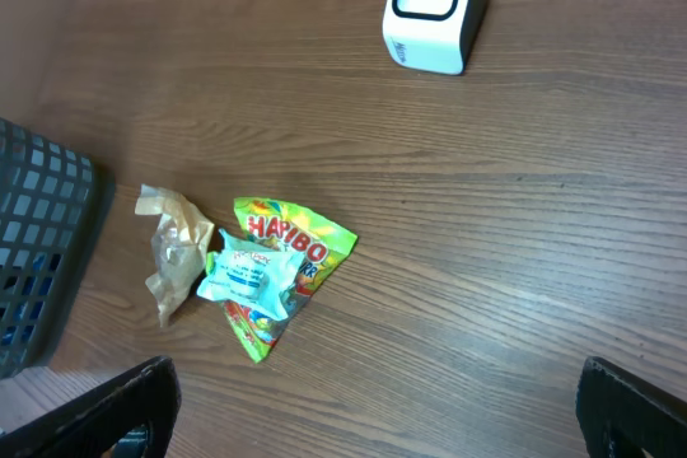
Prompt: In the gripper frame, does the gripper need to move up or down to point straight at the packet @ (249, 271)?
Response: down

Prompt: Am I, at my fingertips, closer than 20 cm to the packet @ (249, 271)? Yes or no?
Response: no

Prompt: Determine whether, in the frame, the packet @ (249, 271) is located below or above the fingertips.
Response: above

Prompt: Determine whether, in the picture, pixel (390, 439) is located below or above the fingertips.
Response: below

